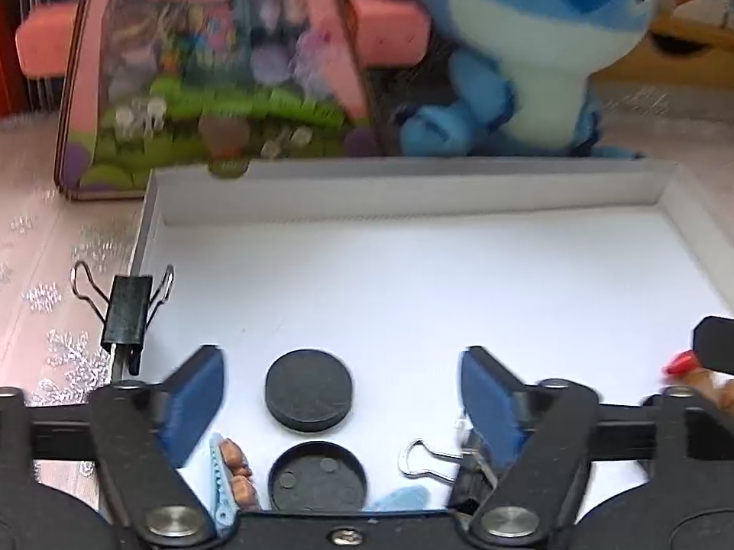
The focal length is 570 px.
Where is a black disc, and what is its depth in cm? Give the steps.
Pixel: (309, 387)
Opposite edges: (264, 391), (352, 391)
Size in the image = 352 - 264 = 88 px
Real size ≈ 3.2 cm
Distance from the camera = focal length × real size / size in the image = 570 × 3.2 / 88 = 20.7 cm
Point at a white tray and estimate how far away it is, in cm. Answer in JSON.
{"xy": [585, 273], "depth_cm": 27.3}
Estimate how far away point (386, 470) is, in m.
0.187
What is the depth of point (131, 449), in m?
0.075
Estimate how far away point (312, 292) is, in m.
0.250
